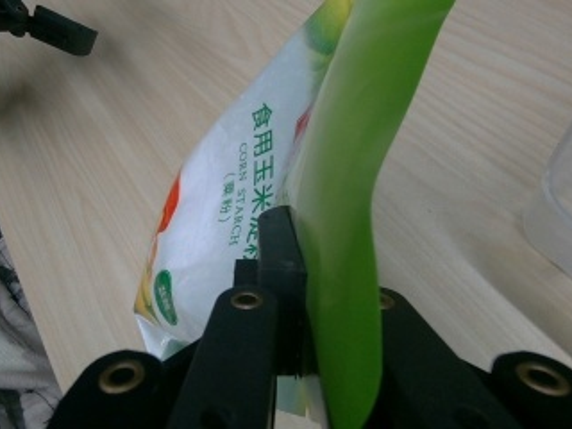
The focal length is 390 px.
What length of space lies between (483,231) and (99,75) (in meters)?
0.33

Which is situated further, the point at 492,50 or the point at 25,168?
the point at 25,168

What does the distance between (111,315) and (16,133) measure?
206 mm

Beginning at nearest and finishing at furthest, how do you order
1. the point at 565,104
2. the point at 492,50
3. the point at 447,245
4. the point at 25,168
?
the point at 447,245 < the point at 565,104 < the point at 492,50 < the point at 25,168

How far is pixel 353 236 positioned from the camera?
67 mm

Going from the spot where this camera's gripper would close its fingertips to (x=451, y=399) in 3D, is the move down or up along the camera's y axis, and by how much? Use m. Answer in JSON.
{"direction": "down", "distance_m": 0.018}

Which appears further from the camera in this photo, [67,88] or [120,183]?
[67,88]

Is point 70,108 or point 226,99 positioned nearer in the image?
point 226,99

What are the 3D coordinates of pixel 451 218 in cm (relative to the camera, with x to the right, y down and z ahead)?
(9.5, 0.3, 23.4)

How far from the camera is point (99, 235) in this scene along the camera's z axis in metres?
0.27

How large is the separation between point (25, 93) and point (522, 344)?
0.43 metres

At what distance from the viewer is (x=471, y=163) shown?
0.807 ft

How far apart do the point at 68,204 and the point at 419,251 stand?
0.818 feet

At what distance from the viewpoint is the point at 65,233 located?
0.896 ft

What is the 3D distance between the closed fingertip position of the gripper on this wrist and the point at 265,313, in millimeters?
46

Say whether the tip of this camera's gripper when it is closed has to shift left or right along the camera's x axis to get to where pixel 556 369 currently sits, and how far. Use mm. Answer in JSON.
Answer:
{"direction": "right", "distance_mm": 41}

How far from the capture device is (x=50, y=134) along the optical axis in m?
0.32

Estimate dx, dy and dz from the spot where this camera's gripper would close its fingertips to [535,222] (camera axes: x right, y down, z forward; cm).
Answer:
(12.3, -0.2, 8.9)

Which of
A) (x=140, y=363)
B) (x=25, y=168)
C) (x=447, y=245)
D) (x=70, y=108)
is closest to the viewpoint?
(x=140, y=363)

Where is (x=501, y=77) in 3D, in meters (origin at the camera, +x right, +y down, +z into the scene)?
(0.142, -0.091, 0.268)

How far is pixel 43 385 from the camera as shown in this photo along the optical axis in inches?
9.78

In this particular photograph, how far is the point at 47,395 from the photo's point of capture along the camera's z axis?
0.815 feet

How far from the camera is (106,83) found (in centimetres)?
33.3

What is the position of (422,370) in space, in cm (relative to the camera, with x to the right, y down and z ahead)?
(2.0, 2.3, 5.8)

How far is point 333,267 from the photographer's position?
6.9 cm

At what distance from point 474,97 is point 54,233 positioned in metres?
0.31
